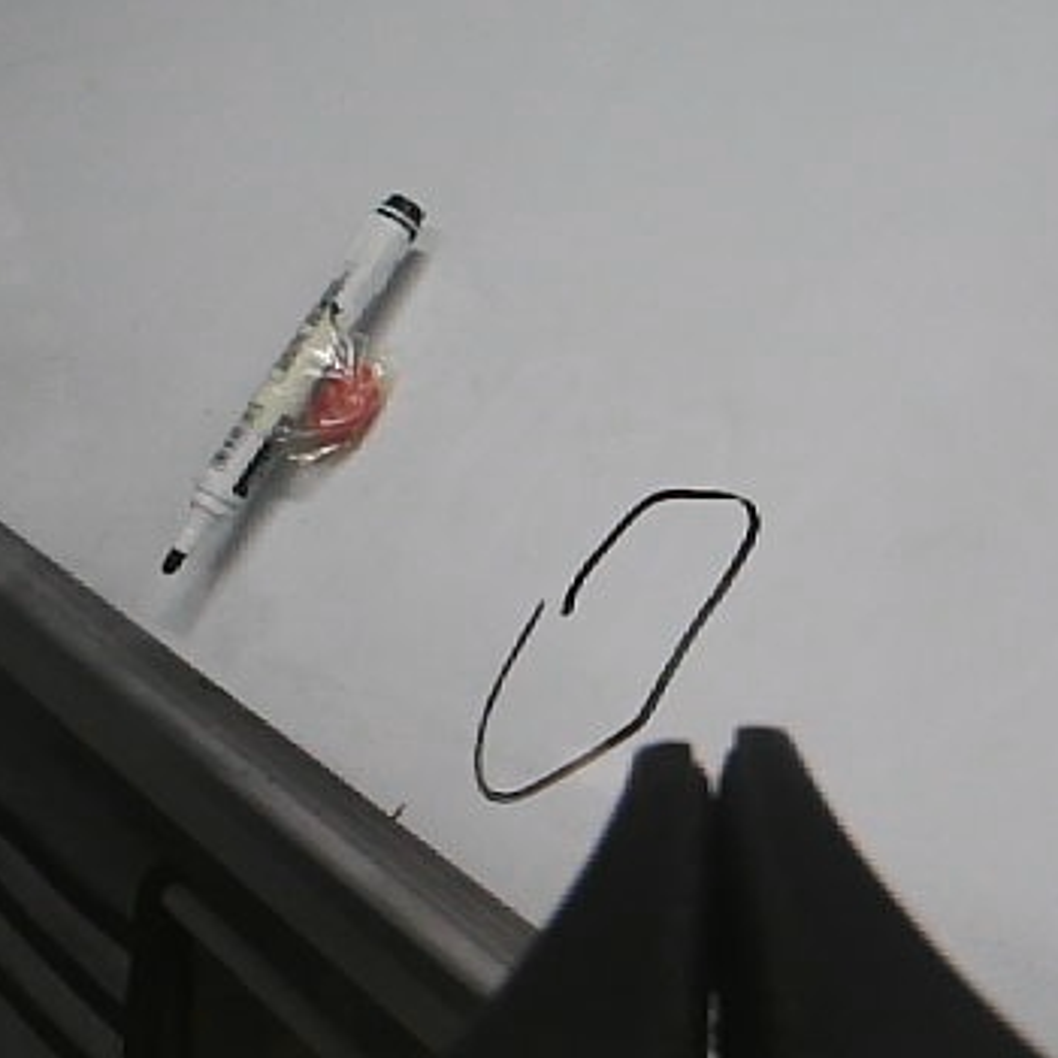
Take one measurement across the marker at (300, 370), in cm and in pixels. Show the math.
Physical span ~ 13.8 cm
Endpoints: (166, 574), (412, 200)
Apparent span = sqrt((412 - 166)**2 + (574 - 200)**2) = 448 px
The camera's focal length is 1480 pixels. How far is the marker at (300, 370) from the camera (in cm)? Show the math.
Depth = focal length * physical span / apparent span = 1480 * 13.8 / 448 = 45.6 cm
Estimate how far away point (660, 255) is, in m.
0.442
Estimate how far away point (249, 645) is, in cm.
44.5
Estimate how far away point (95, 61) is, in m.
0.645
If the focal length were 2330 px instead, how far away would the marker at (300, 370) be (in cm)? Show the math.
Depth = focal length * physical span / apparent span = 2330 * 13.8 / 448 = 71.8 cm
